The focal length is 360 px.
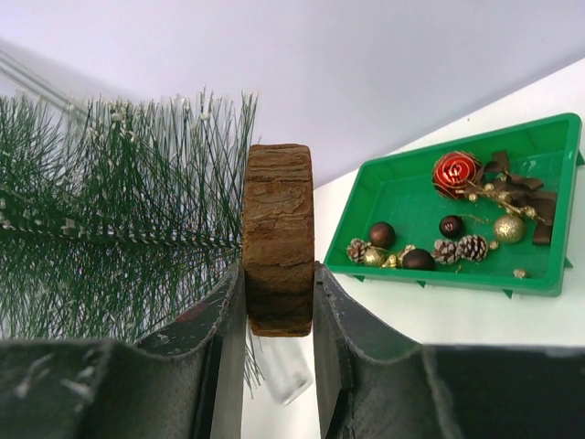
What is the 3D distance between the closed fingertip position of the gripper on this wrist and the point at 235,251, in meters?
0.034

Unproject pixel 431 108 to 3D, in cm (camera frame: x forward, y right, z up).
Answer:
(69.5, 27.2, 22.3)

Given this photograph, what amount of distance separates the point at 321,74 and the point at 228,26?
7.47 inches

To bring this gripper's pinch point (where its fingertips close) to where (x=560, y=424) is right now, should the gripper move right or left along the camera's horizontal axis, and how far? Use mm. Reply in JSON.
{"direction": "right", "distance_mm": 26}

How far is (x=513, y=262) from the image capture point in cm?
47.2

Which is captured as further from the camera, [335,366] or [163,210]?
[163,210]

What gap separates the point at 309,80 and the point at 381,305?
0.446 metres

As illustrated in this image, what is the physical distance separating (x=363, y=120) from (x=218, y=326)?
2.394ft

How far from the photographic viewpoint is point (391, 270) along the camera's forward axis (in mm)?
542

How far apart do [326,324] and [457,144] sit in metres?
0.571

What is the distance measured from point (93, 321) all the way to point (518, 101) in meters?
0.700

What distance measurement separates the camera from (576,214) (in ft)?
1.468

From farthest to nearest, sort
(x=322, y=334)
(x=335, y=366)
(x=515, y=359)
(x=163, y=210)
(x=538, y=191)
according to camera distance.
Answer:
(x=538, y=191) → (x=163, y=210) → (x=322, y=334) → (x=335, y=366) → (x=515, y=359)

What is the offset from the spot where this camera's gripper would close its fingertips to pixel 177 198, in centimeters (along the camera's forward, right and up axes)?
(2.0, -5.1, 3.1)

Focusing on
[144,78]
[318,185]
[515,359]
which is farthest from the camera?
[318,185]

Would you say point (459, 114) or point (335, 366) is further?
point (459, 114)

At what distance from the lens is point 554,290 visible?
384 millimetres

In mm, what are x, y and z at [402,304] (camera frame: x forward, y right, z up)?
(569, 176, -130)

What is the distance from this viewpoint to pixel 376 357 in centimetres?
6.2

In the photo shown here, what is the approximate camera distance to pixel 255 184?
13.3 centimetres

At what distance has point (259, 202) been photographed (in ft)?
0.431

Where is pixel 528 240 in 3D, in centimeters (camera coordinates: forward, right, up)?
(47.1, 31.4, -2.4)

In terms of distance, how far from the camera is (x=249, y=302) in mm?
115

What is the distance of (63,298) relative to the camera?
0.581ft

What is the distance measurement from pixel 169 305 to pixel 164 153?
74mm

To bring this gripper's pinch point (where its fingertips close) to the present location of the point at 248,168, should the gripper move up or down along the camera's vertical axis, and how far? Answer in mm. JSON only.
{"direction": "up", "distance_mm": 41}

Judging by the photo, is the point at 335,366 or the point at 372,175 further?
the point at 372,175
